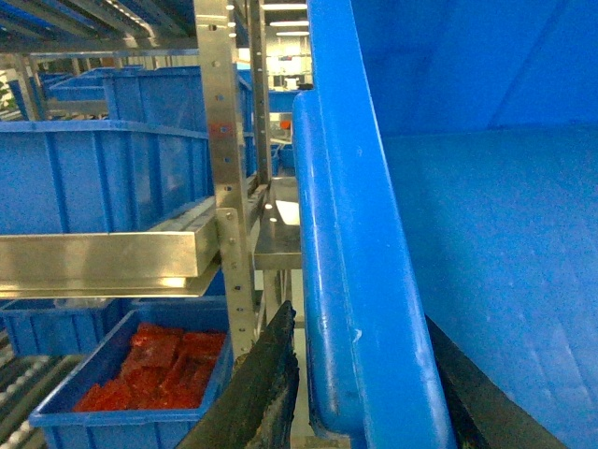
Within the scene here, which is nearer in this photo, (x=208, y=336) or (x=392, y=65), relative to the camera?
(x=392, y=65)

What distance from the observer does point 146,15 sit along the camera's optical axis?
41.83 inches

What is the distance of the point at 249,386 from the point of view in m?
0.07

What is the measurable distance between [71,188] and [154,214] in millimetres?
131

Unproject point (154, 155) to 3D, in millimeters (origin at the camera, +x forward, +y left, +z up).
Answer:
(625, 253, 128)

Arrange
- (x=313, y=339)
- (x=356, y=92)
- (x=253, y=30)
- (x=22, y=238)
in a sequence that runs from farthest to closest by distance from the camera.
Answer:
(x=253, y=30), (x=22, y=238), (x=356, y=92), (x=313, y=339)

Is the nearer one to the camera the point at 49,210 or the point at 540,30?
the point at 540,30

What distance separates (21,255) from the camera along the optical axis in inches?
20.90

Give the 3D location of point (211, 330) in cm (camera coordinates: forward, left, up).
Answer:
(114.4, 29.1, -29.5)

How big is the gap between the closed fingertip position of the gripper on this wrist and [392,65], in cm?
17.8

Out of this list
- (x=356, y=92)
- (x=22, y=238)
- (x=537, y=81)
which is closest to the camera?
(x=356, y=92)

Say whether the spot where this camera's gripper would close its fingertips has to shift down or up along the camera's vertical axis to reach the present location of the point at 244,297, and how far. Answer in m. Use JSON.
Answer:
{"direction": "down", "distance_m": 0.103}

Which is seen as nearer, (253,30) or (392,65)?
(392,65)

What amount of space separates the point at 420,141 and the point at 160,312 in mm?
1065

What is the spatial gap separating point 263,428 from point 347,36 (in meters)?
0.11

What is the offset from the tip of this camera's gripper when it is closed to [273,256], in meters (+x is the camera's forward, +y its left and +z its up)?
(0.669, 0.079, -0.025)

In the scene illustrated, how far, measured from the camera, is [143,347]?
1.08 meters

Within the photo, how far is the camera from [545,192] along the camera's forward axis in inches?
10.93

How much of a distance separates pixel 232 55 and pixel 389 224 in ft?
1.88

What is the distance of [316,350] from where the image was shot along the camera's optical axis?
7.7cm

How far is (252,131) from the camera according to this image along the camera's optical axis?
4.045ft

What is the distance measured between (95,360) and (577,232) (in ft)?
3.49

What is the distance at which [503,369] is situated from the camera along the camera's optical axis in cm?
22.0

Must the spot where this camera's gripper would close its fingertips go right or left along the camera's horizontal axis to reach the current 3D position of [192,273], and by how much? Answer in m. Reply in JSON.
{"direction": "left", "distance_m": 0.180}

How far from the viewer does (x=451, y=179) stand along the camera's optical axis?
28.1 centimetres

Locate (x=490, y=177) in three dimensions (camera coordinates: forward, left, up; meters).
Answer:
(0.282, -0.136, 0.042)

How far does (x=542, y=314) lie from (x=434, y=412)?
0.689ft
